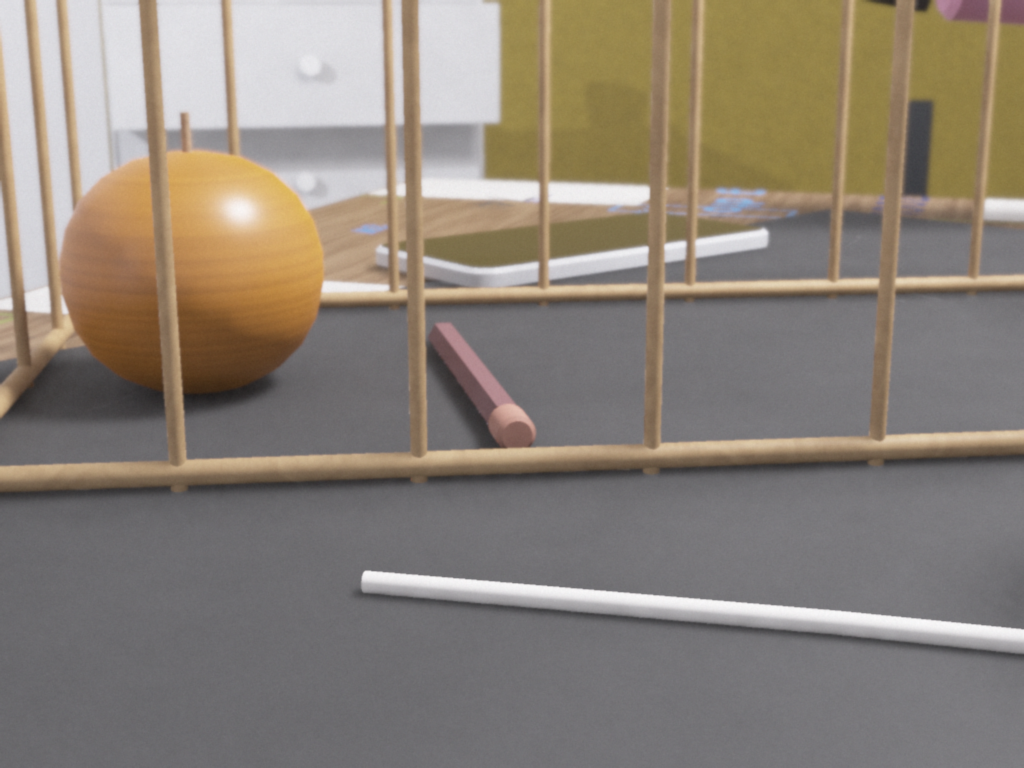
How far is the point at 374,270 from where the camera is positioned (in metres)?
0.556

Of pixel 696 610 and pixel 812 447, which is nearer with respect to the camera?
pixel 696 610

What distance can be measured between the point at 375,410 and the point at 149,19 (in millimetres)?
119

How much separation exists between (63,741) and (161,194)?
122 millimetres

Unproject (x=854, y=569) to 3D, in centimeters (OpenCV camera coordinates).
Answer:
(6.2, 3.3, 25.7)

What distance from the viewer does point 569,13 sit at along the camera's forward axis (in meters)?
3.203

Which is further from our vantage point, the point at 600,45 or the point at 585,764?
the point at 600,45

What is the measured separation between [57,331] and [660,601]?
24.9cm

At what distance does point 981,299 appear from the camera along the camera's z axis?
493 millimetres

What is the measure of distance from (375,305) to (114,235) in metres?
0.143

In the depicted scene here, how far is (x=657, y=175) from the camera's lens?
29.3cm

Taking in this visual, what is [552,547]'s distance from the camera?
26.8cm

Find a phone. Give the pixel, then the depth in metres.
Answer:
(569, 250), 0.544 metres

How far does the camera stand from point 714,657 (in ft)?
0.730

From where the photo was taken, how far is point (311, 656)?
223mm

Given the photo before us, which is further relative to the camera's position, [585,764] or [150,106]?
[150,106]

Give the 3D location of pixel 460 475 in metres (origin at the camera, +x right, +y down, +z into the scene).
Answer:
(-0.011, 0.020, 0.306)

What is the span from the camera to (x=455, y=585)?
9.54 inches
